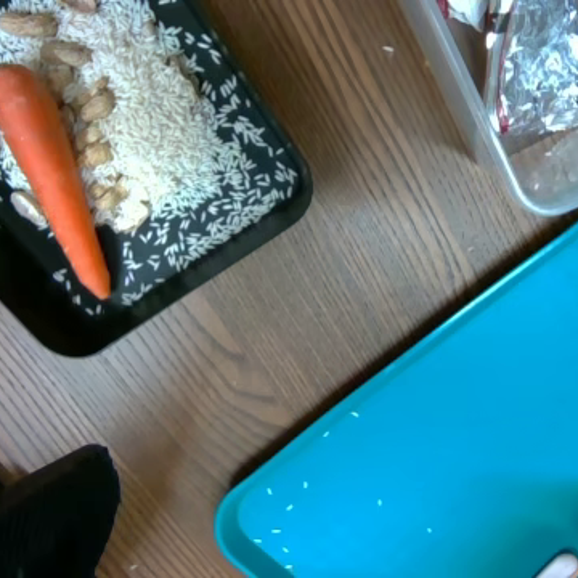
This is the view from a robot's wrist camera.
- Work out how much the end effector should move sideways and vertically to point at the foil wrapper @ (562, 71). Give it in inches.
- To point right at the foil wrapper @ (562, 71), I need to shift 4.2 in right and 2.2 in up.
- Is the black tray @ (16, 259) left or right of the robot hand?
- To grasp the black tray @ (16, 259), the jaws have to slide left.
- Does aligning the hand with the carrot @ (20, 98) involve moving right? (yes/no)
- no
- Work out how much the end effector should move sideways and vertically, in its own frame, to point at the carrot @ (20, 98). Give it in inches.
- The in-plane displacement from the gripper axis to the carrot @ (20, 98) amounts to 6.8 in left and 1.8 in up.
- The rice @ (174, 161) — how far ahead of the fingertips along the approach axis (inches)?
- Counting only the direction the gripper points, the rice @ (174, 161) is ahead of the jaw tips by 9.3 in.
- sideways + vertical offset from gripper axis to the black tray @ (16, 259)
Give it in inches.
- The in-plane displacement from the gripper axis to the black tray @ (16, 259) amounts to 8.3 in left and 1.9 in down.
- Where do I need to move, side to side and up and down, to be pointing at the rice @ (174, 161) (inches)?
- The in-plane displacement between the gripper axis and the rice @ (174, 161) amounts to 4.4 in left and 0.2 in up.
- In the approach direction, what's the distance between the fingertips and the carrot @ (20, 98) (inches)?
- The fingertips would come level with the carrot @ (20, 98) after a forward move of 8.0 in.
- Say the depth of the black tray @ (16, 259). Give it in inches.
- The black tray @ (16, 259) sits 12.3 in from the camera.
